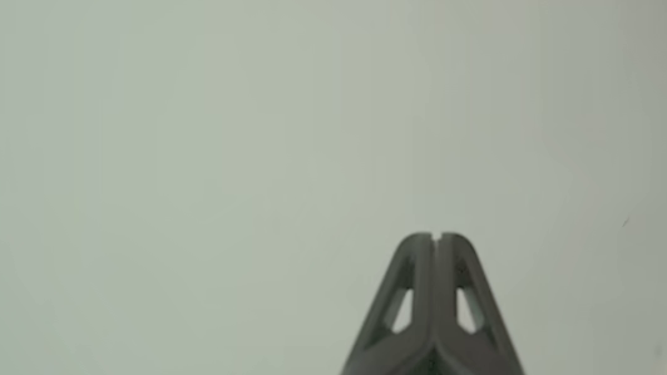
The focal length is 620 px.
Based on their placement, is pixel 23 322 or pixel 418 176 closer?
pixel 418 176

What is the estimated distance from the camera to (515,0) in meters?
0.593

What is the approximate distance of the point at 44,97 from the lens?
2.255 feet

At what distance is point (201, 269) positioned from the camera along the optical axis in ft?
2.492

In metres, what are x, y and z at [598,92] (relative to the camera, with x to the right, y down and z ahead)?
(0.280, -0.103, 0.620)

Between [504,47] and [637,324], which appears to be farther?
[637,324]

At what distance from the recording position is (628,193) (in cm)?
66.4

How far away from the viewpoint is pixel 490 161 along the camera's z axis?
26.20 inches

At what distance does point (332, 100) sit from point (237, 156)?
123mm

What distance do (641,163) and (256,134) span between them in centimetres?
42.8

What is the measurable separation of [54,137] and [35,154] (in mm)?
32

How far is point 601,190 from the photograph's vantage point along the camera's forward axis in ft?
2.186

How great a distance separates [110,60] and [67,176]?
14.5 cm

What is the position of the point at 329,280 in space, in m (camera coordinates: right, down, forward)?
(-0.006, 0.112, 0.749)

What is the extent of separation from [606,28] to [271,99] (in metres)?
0.353

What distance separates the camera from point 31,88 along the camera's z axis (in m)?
0.684

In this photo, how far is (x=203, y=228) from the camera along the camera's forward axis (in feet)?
2.418

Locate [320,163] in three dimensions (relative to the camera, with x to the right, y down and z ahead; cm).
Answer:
(-1.5, -2.6, 68.8)

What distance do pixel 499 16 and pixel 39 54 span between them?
0.460 m

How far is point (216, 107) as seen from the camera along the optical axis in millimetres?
673
